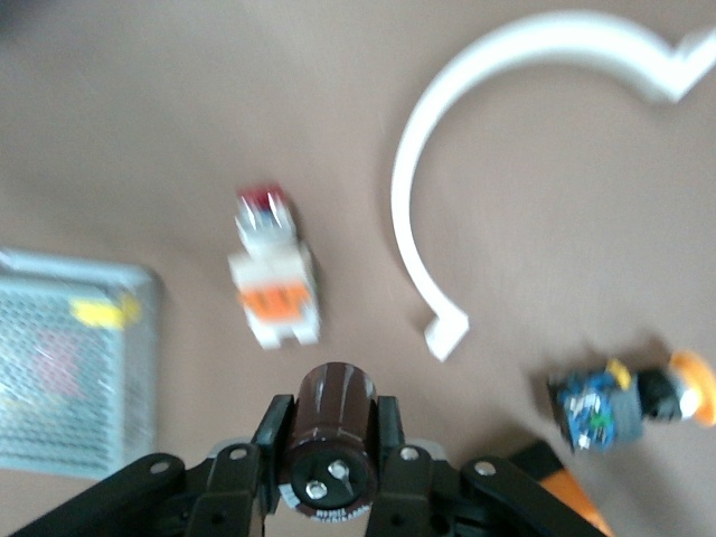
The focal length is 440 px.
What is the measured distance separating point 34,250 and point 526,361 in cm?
29.3

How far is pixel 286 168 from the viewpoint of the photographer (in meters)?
0.234

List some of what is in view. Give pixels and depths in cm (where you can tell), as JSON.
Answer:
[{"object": "mesh box", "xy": [67, 359]}, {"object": "capacitor", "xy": [332, 432], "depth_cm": 12.0}]

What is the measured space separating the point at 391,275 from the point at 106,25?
19.9cm

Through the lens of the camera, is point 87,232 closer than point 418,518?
No

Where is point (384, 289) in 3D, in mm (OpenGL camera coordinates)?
(13, -9, -246)

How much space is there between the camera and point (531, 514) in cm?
9.3

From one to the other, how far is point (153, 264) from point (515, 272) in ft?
0.673

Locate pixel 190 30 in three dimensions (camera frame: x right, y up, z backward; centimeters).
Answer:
(-8.8, 12.5, -22.2)

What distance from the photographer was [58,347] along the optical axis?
21.9 cm

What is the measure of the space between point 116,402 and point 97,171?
12.6cm

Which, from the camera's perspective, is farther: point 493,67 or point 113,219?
point 113,219

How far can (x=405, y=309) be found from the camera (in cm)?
24.8

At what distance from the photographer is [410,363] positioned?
0.255 m

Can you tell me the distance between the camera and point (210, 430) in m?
0.268

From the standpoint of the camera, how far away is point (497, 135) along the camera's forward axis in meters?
0.226

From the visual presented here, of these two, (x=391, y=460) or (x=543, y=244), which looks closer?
(x=391, y=460)

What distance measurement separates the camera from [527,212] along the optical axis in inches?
9.22
